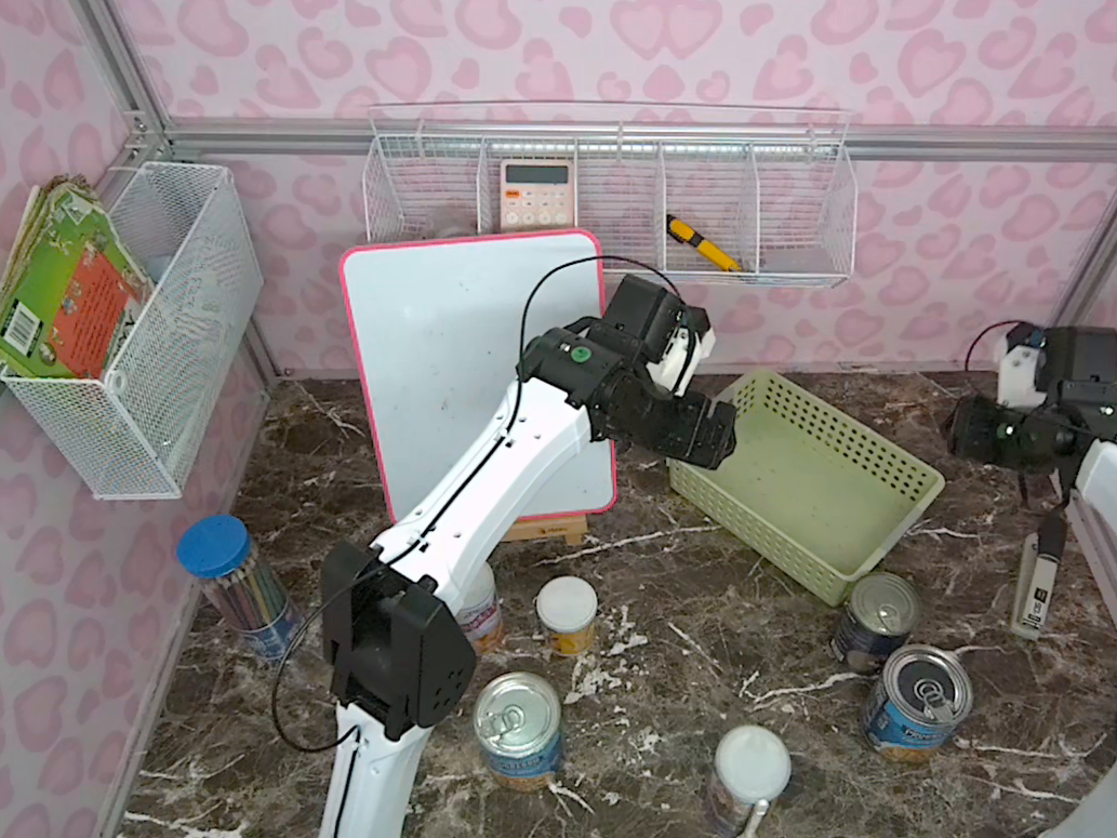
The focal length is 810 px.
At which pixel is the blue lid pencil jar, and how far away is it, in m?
(217, 551), 0.800 m
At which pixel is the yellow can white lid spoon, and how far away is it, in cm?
(750, 762), 73.3 cm
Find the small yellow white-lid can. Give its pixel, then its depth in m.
(568, 607), 0.907 m
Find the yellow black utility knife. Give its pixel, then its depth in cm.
(685, 231), 100.3 cm
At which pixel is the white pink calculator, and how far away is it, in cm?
(533, 194), 97.0 cm
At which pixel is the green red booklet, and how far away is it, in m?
(72, 291), 0.749 m
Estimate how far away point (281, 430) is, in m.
1.175
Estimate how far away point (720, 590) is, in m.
0.994
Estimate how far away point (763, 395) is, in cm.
114.8
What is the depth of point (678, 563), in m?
1.019
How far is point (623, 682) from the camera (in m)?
0.921
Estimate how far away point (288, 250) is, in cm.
111.2
